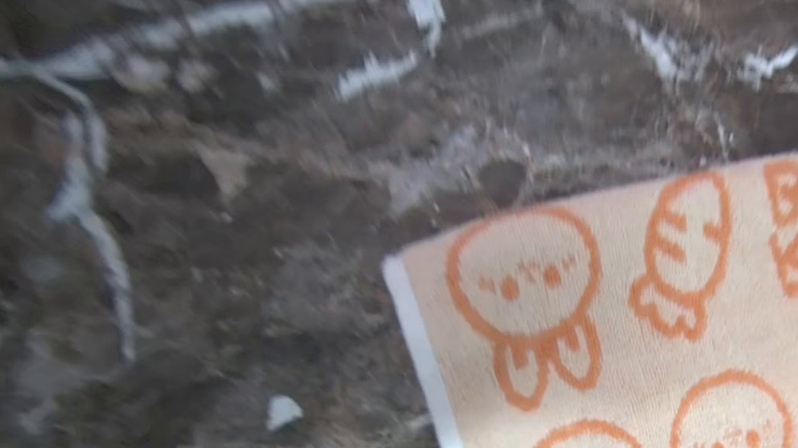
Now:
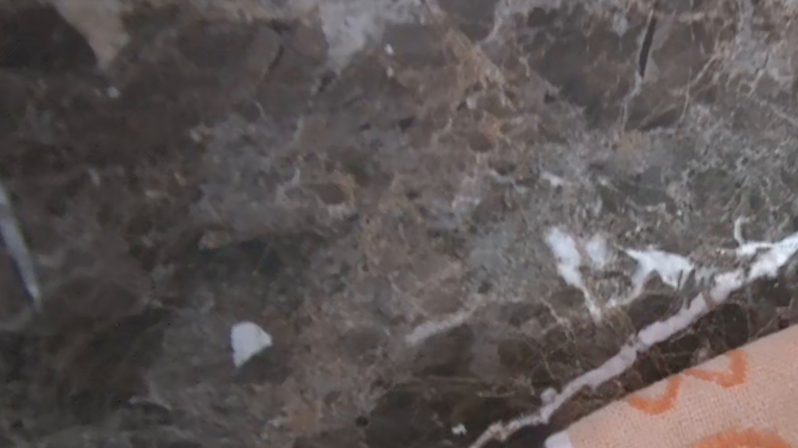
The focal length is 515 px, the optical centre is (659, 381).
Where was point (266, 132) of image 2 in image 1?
[332, 256]
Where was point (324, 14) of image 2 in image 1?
[392, 178]
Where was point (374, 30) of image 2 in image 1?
[427, 192]
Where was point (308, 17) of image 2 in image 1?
[380, 179]
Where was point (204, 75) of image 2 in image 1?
[295, 212]
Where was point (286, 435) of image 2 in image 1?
out of view
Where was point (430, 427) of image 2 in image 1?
out of view
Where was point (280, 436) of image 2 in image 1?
out of view
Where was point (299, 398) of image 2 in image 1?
out of view
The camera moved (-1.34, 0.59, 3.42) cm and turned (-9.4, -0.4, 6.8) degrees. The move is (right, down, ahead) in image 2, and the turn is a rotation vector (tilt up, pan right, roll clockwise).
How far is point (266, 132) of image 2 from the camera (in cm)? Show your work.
Match in image 1: (332, 256)
Lens distortion: small, but non-square pixels can throw off triangulation
Estimated depth ≈ 13.0 cm
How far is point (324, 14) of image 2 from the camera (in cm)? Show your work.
Match in image 1: (392, 178)
Lens distortion: small, but non-square pixels can throw off triangulation
Estimated depth ≈ 13.1 cm
